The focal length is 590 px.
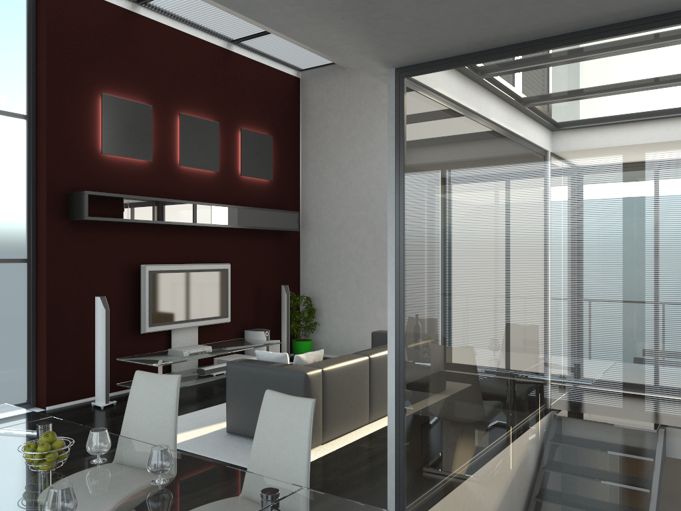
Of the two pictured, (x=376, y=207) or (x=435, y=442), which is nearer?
(x=435, y=442)

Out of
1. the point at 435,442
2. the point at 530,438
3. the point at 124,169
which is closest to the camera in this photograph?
the point at 530,438

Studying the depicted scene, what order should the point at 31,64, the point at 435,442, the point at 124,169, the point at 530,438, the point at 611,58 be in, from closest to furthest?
1. the point at 611,58
2. the point at 530,438
3. the point at 435,442
4. the point at 31,64
5. the point at 124,169

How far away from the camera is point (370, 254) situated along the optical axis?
29.1 ft

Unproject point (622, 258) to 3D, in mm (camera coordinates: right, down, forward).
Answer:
(1326, 14, 2769)

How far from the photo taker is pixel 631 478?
2747mm

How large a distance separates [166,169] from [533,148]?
5.45 meters

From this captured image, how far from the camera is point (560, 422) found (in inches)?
115

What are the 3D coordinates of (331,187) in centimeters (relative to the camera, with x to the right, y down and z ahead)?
(-14, -107, 928)

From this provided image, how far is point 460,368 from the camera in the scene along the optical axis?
3226mm

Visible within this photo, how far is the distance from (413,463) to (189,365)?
4.86 meters

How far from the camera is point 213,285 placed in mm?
7791

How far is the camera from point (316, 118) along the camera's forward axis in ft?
31.0

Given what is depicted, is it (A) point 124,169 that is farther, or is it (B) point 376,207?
(B) point 376,207

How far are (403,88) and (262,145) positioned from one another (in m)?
5.63

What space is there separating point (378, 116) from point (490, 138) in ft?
19.2

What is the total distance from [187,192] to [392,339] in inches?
196

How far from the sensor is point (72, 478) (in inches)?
90.4

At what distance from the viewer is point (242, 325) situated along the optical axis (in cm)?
853

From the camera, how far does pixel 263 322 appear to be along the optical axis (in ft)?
29.2

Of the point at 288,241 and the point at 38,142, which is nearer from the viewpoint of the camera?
the point at 38,142

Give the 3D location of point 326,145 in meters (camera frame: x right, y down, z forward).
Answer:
(-0.23, -1.74, 9.34)

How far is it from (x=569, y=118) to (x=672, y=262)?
83cm
